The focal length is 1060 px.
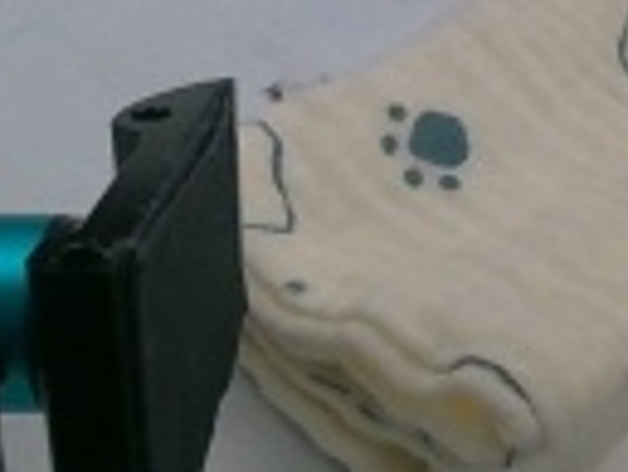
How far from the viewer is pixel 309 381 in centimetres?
15.5

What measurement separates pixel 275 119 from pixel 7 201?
0.045 metres

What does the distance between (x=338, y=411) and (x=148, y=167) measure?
76 millimetres

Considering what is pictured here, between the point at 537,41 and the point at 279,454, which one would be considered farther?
the point at 537,41

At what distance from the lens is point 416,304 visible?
140mm

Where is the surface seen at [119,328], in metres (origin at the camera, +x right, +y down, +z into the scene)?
(-0.013, 0.006, 0.074)

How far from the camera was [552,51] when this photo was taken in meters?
0.184

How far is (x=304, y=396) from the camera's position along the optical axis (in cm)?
15.7

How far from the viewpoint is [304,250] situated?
15.4 centimetres

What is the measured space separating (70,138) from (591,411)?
99 millimetres

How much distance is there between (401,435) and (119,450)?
0.250ft

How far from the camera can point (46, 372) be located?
0.076 meters

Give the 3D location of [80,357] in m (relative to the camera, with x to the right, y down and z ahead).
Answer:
(-0.016, 0.008, 0.075)

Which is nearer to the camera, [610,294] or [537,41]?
[610,294]

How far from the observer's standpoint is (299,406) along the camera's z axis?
0.157m

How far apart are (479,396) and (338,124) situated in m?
0.055

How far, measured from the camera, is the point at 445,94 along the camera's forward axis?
0.175 metres

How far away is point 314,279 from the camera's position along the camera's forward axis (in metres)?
0.149

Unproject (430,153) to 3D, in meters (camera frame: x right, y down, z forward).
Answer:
(0.019, -0.013, 0.169)
